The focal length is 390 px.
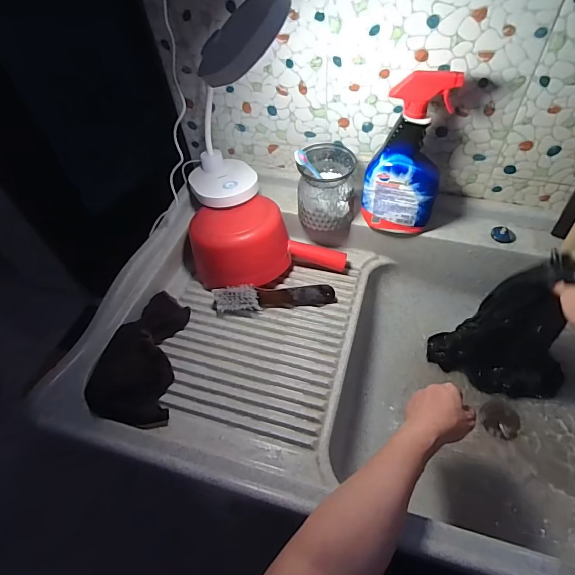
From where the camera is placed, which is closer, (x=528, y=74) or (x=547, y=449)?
(x=528, y=74)

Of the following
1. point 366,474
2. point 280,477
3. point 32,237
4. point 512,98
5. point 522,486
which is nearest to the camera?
point 366,474

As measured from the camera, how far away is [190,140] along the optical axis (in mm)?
790

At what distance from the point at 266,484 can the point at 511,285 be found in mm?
449

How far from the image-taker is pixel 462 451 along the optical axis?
63.6 centimetres

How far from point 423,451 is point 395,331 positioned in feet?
1.130

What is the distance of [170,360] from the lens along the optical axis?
61.1 centimetres

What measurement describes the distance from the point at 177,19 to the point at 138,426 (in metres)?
0.611

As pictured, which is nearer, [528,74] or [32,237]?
[528,74]

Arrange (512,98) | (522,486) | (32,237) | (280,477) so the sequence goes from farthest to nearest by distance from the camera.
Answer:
(32,237)
(522,486)
(512,98)
(280,477)

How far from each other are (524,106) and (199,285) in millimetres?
605

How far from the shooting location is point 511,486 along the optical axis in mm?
602

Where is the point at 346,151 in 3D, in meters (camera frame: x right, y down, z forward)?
(0.102, -0.237, 0.662)

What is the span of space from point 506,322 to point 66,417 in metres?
0.654

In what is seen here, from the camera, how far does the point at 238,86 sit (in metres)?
0.669

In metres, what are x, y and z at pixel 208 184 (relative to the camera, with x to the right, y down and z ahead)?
(-0.146, -0.193, 0.721)

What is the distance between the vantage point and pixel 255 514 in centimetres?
69.7

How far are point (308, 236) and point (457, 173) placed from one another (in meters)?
0.299

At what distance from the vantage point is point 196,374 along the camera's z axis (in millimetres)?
606

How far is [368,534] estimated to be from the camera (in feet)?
1.271

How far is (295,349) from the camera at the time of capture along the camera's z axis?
0.626m

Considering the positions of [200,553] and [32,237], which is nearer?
[200,553]

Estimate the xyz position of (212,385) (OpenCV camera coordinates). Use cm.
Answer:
(-11.0, 14.4, 59.5)
